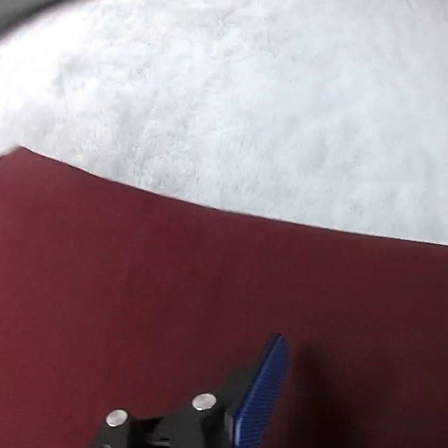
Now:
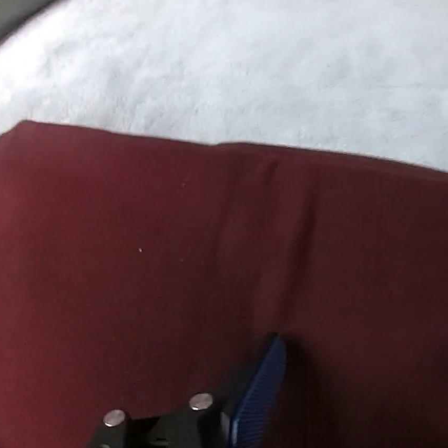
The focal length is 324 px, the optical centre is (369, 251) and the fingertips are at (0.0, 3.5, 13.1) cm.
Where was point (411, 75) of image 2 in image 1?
[376, 166]
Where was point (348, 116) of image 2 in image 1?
[317, 207]
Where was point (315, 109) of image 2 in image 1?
[294, 195]
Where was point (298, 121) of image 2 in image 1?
[280, 206]
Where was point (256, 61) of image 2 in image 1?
[249, 134]
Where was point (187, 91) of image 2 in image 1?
[190, 156]
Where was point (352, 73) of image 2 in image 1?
[327, 160]
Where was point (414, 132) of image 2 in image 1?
[369, 224]
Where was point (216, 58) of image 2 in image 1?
[216, 123]
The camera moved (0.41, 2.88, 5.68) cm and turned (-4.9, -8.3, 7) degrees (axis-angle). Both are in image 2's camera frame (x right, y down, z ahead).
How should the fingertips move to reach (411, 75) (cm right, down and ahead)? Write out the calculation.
In image 1: (376, 166)
Lens distortion: too large to triangulate
Estimated depth ≈ 21.6 cm
Right of the camera ≈ 3.2 cm
Down from the camera ≈ -13.2 cm
From the fingertips = (right, down, depth) - fingertips = (3.2, -13.2, 21.6) - (0.0, 3.5, 13.1) = (3.2, -16.7, 8.5) cm
Would the fingertips close on that exact spot? no
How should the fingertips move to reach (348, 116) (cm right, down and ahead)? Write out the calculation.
In image 1: (317, 207)
Lens distortion: too large to triangulate
Estimated depth ≈ 18.4 cm
Right of the camera ≈ -1.3 cm
Down from the camera ≈ -8.2 cm
From the fingertips = (right, down, depth) - fingertips = (-1.3, -8.2, 18.4) - (0.0, 3.5, 13.1) = (-1.3, -11.7, 5.3) cm
Would the fingertips close on that exact spot? no
